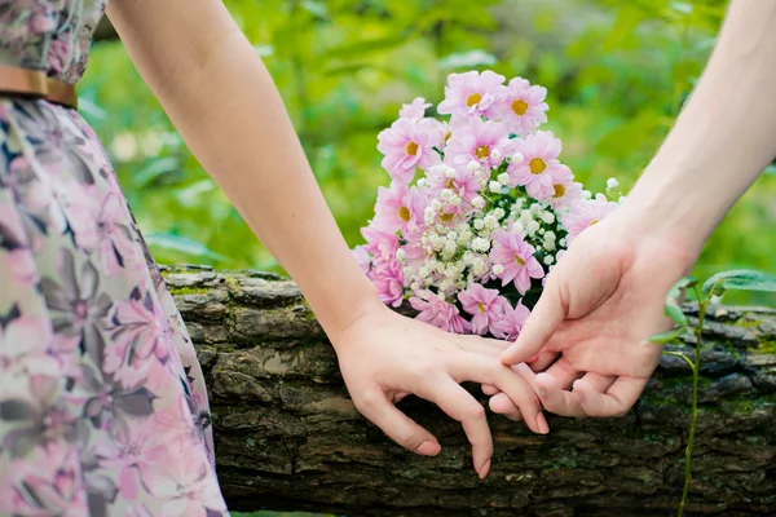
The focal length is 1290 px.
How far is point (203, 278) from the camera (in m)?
1.040
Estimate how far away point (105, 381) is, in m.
0.733
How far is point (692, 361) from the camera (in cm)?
98.0
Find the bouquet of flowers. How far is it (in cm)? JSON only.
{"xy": [474, 206], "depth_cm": 94.5}
